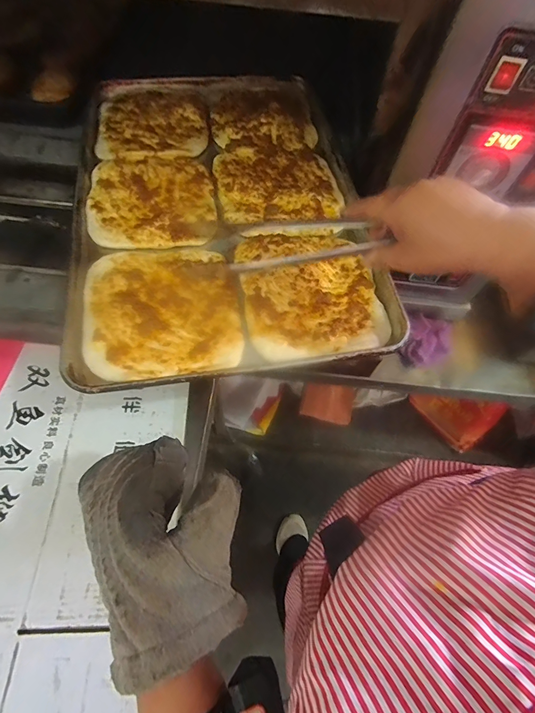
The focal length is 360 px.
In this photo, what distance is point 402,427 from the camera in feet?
3.868

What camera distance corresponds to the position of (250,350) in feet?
1.400

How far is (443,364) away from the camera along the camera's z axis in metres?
0.717

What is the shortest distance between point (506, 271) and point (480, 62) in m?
0.265

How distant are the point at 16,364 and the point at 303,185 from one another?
530 mm

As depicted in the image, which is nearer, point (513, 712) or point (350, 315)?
point (513, 712)

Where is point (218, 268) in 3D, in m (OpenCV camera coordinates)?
(-0.066, -0.119, 0.480)

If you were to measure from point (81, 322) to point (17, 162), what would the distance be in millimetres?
369

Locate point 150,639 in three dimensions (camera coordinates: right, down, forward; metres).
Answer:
(-0.079, 0.191, 0.241)

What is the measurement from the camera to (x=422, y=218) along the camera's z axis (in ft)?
0.943

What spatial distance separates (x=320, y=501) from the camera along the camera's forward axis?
123.4 centimetres

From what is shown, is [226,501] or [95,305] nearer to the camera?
[226,501]

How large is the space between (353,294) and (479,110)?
0.243 m

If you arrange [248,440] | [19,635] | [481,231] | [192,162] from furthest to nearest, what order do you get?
[248,440], [192,162], [19,635], [481,231]

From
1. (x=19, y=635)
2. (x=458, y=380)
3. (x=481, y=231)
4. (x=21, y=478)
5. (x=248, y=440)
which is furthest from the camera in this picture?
(x=248, y=440)

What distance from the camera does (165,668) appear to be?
0.231 m

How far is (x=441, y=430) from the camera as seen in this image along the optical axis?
118.6 cm

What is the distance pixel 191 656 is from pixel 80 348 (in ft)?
1.044

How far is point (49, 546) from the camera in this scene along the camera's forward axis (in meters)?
0.444

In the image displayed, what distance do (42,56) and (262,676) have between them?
1.015m

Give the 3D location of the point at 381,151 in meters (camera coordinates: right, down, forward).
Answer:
(0.171, -0.308, 0.538)

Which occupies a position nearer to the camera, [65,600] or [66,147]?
[65,600]

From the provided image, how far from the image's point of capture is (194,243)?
501mm
